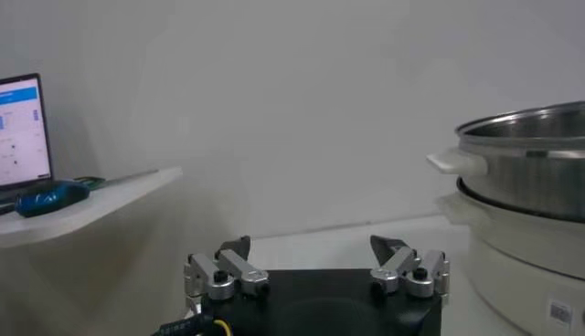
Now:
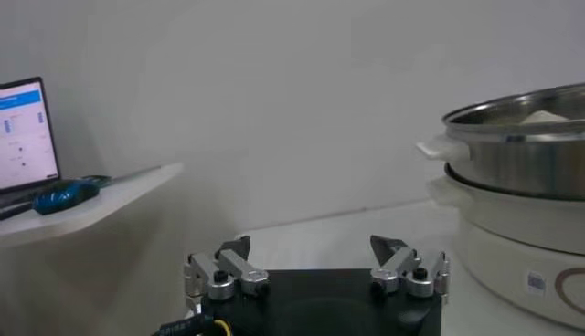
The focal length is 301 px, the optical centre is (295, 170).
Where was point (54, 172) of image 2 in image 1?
[46, 171]
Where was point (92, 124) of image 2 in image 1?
[90, 124]
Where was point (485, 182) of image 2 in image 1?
[503, 200]
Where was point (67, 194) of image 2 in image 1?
[53, 196]
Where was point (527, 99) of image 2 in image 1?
[548, 112]
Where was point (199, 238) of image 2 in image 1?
[195, 245]
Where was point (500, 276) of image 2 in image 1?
[517, 303]
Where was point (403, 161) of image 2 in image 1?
[409, 172]
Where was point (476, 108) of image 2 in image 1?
[493, 120]
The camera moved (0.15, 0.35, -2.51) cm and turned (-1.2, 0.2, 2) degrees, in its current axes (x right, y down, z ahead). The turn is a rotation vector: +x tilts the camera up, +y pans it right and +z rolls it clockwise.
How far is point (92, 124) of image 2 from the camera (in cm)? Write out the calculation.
Same point in image 1: (90, 124)
Lens distortion: small
Without the rotation = (90, 124) rotated by (1.2, -0.2, -2) degrees = (86, 125)
Shift in x = 86 − 92 = -6 px, too small to triangulate
Depth by eye ≈ 72.6 cm
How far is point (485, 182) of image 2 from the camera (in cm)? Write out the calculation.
Same point in image 1: (503, 200)
Lens distortion: small
Without the rotation = (503, 200) rotated by (1.2, -0.2, -2) degrees = (502, 186)
Shift in x = 502 − 485 = 17 px
Pixels from centre = 502 − 295 = 207 px
Depth = (focal length × move right − pixels from centre × move ahead) ÷ shift = (301 × 0.15 − 207 × (-2.51)) ÷ 17 = (45.15 − (-519.57)) ÷ 17 = 564.72 ÷ 17 = 33.2 cm
